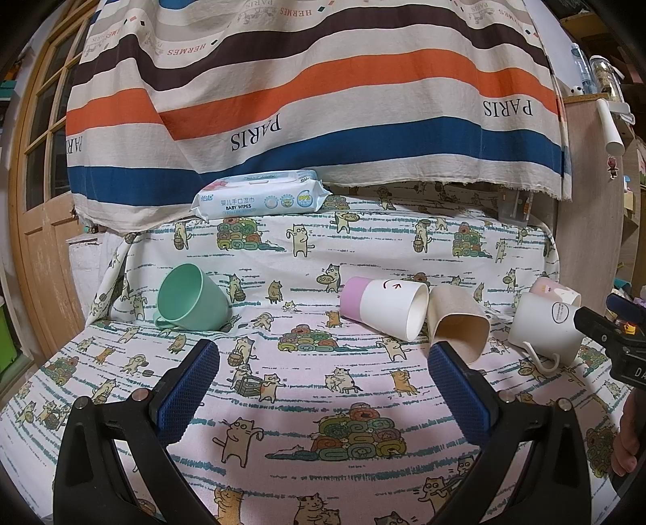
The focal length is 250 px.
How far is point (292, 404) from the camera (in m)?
0.21
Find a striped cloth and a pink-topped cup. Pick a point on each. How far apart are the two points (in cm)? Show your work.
Striped cloth: pixel (187, 93), depth ~ 30.5 cm
Pink-topped cup: pixel (393, 307), depth ~ 29.1 cm
Difference in the image plane ~ 47.8 cm
Depth difference = 30.5 - 29.1 = 1.4 cm
Total distance = sqrt(difference in the image plane**2 + depth difference**2) = sqrt(47.8**2 + 1.4**2) = 47.8 cm
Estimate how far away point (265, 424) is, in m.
0.18
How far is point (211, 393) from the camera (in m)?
0.21
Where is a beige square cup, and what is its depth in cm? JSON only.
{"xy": [458, 321], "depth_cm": 30.6}
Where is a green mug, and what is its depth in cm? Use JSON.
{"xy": [180, 290], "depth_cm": 34.3}
